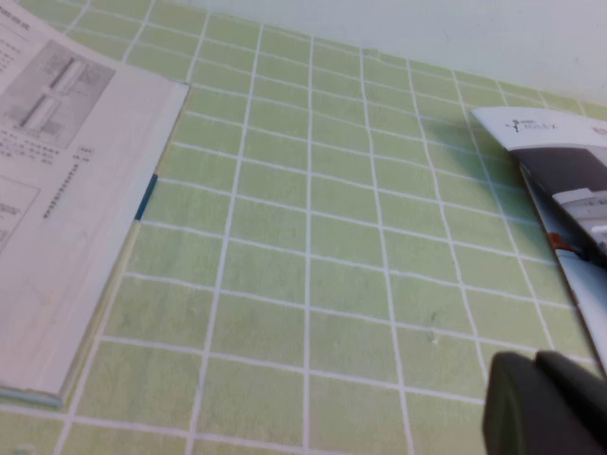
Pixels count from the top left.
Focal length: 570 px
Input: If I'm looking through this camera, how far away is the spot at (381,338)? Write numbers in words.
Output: thirty-six centimetres
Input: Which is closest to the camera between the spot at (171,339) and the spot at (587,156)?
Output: the spot at (171,339)
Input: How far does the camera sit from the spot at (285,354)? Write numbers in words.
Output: thirty-three centimetres
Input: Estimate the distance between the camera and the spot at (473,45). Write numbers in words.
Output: sixty-five centimetres
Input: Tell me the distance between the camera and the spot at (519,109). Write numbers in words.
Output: fifty-seven centimetres
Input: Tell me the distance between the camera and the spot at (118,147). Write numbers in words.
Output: forty-one centimetres
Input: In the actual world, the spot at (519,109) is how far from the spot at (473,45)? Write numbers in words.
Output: twelve centimetres
